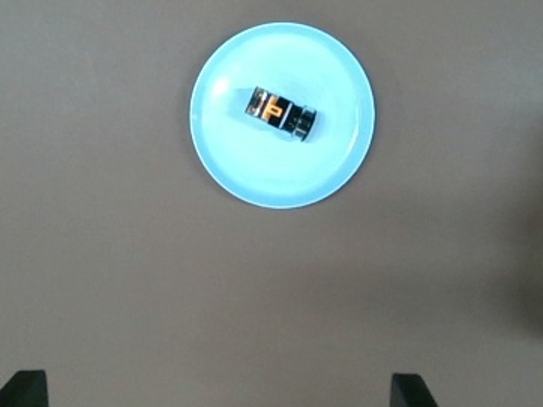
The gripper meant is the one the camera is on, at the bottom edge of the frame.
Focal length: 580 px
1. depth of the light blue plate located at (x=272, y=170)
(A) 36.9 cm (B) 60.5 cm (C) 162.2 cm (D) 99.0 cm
(B) 60.5 cm
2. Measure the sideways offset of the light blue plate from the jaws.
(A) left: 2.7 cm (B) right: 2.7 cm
(B) right: 2.7 cm
